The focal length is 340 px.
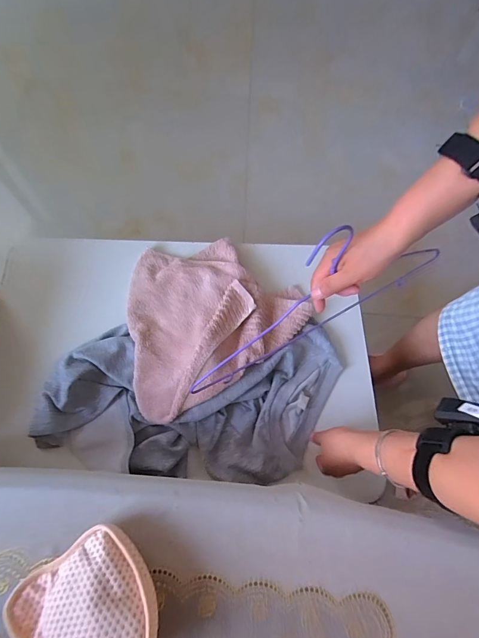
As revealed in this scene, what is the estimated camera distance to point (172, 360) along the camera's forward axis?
573 mm

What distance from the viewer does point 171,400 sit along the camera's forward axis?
53.9 cm

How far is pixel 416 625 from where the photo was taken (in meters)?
0.360

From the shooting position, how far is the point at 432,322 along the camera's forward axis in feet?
2.424

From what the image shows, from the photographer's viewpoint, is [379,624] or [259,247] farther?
[259,247]

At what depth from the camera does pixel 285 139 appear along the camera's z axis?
4.891 ft

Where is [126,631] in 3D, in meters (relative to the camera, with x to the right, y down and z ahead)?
(-0.100, 0.269, 0.283)

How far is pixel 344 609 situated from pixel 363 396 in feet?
1.104

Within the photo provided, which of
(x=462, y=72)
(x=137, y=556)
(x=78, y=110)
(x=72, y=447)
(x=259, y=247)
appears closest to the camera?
(x=137, y=556)

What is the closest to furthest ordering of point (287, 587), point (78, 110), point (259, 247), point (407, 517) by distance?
point (287, 587) < point (407, 517) < point (259, 247) < point (78, 110)

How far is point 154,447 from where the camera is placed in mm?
533

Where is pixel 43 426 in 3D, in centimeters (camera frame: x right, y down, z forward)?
(-31.3, 17.0, 51.2)

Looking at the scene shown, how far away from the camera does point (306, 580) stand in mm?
357

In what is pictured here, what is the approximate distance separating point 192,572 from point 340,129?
5.832ft

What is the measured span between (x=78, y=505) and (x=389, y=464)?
334mm

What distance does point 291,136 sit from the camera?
4.940 feet

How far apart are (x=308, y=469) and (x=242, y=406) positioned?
0.481ft

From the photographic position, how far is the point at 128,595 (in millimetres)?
299

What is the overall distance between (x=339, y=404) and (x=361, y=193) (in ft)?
4.198

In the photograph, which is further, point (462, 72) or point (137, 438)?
point (462, 72)

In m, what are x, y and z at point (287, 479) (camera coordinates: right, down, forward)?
(0.072, 0.262, 0.566)

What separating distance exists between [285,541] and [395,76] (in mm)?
2109

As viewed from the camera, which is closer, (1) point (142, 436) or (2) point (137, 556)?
(2) point (137, 556)
